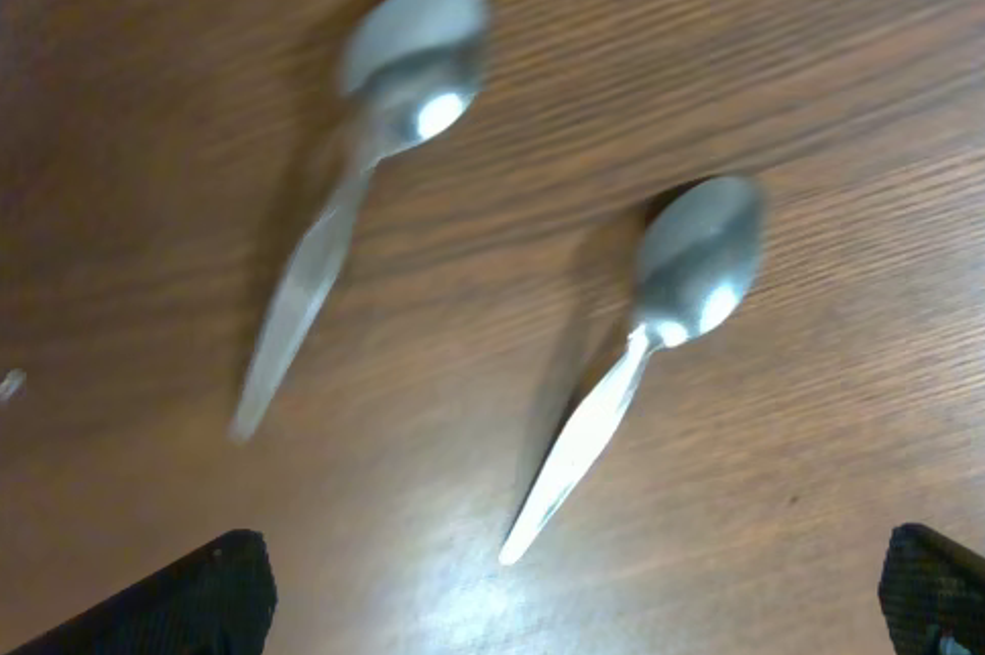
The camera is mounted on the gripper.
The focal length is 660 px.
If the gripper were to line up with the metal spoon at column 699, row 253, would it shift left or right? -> right
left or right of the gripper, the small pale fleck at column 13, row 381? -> left
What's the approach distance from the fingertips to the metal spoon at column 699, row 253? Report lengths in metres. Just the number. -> 0.081
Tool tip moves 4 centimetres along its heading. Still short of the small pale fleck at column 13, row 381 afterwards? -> yes
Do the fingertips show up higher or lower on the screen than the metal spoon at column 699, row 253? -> lower
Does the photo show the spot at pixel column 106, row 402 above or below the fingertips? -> above
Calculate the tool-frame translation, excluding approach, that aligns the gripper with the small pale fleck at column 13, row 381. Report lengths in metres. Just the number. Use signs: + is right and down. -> -0.164, 0.025
